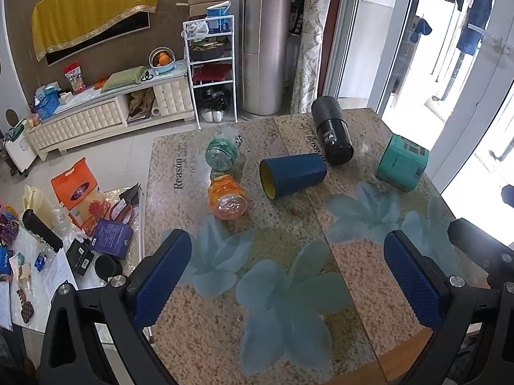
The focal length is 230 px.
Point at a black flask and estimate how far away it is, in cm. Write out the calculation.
Pixel: (328, 117)
Opposite edges: (317, 135), (346, 125)
Apparent span = √((346 - 317)² + (135 - 125)²) = 31 px
True span ≈ 7.1 cm
Depth = focal length × true span / apparent span = 230 × 7.1 / 31 = 52.7 cm
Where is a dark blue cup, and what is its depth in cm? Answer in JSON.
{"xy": [288, 174], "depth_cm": 40.1}
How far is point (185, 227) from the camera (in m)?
0.377
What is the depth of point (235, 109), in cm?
169.8
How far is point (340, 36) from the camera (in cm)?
144.4
